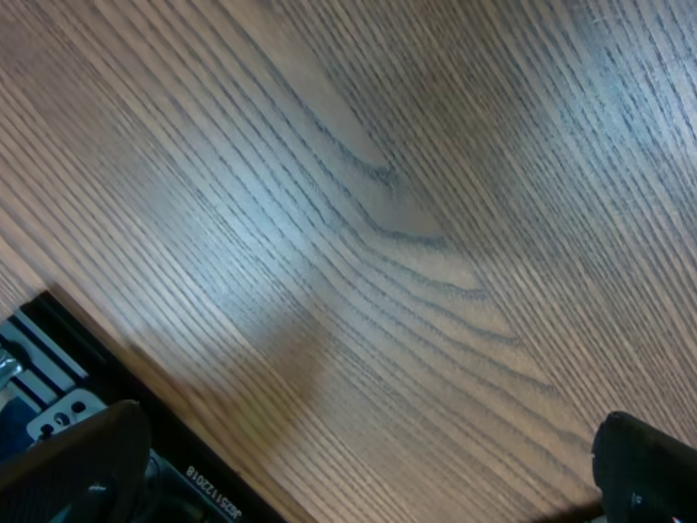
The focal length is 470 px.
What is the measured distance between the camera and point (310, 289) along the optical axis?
0.23 m

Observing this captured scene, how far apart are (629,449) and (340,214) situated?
0.15 m

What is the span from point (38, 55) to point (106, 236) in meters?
0.09

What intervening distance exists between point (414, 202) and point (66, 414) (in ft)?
0.77

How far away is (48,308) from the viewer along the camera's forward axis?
0.27 metres

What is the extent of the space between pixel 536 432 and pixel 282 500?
0.566 ft

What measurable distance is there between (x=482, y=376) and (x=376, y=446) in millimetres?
80

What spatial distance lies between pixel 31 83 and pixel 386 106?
16.5 centimetres

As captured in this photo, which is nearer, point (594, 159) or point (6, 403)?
point (594, 159)

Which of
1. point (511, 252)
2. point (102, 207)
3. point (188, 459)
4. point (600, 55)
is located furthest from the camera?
point (188, 459)

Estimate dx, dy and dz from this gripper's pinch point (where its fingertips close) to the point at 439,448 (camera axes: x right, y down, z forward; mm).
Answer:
(46, 70, 165)

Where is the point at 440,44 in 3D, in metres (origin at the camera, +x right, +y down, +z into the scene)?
(0.035, -0.081, 0.174)

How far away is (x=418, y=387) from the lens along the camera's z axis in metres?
0.24

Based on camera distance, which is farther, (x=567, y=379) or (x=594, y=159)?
(x=567, y=379)

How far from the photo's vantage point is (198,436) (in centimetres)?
30.3

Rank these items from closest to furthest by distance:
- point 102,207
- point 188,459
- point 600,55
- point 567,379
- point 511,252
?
point 600,55, point 511,252, point 567,379, point 102,207, point 188,459

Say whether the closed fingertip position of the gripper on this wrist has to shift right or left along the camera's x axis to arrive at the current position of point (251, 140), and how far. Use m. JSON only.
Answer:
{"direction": "left", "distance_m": 0.046}

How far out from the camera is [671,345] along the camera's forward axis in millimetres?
201

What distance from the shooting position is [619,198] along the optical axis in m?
0.18

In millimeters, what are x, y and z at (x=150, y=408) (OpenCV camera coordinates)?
(-122, 91, 298)

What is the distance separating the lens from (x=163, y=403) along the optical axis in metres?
0.30

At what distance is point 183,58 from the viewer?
20.0 centimetres

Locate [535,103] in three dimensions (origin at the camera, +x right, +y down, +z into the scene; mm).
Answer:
(71, -60, 174)

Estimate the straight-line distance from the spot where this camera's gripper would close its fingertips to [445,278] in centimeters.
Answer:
12.9

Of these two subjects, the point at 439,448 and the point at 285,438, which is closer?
the point at 439,448

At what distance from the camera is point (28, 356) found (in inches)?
10.74

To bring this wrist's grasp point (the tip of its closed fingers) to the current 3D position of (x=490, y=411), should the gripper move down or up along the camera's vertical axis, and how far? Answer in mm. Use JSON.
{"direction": "down", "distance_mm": 44}
